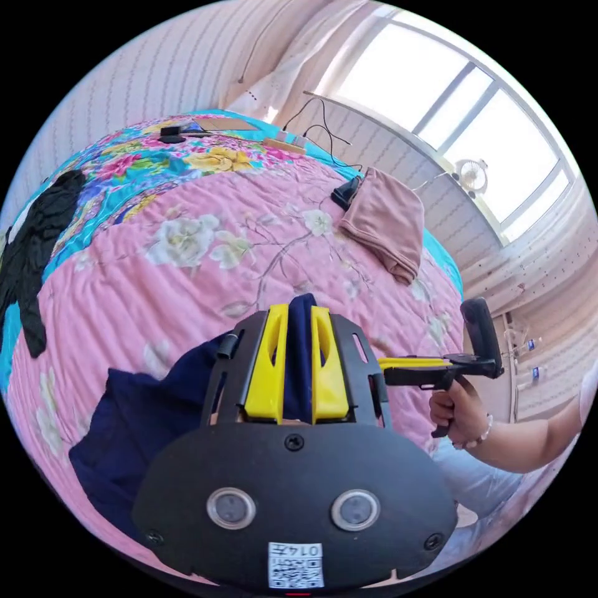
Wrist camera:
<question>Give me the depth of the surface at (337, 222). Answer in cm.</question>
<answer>40.7 cm.</answer>
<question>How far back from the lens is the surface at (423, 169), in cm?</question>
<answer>Around 83.6 cm.</answer>
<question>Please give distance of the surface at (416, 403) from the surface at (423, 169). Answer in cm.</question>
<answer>About 144.1 cm.</answer>
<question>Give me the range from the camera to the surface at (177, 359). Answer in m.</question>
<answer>Depth: 0.174 m.</answer>
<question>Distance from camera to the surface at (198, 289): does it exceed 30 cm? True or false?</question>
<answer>False.</answer>
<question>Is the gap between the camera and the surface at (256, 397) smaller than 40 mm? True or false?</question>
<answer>False.</answer>
